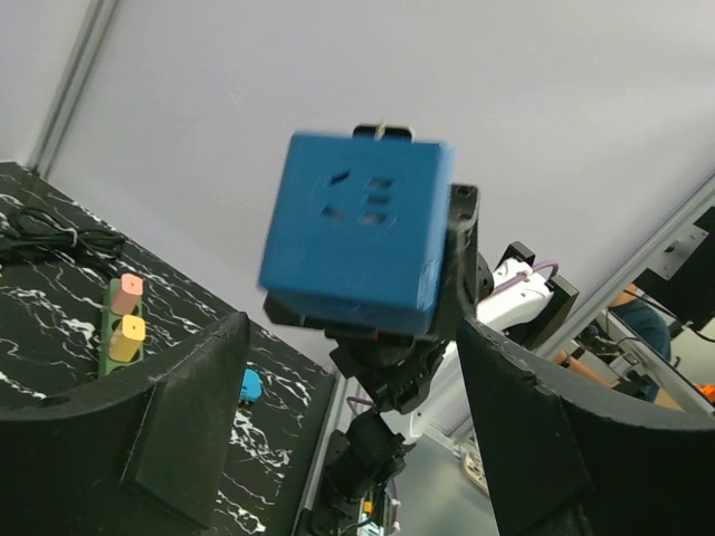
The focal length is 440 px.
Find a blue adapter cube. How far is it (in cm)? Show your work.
Location: (353, 254)
Edge pixels: (272, 219), (444, 241)
Size in the image = √((444 − 272)² + (241 − 219)²) = 173 px
Actual size ≈ 5.8 cm
Distance from the camera = focal length × actual size ÷ size in the image = 440 × 5.8 ÷ 173 = 14.8 cm
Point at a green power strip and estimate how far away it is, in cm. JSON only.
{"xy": [110, 321], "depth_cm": 60.3}
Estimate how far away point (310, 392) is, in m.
0.80
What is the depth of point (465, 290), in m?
0.22
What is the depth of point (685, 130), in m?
0.73
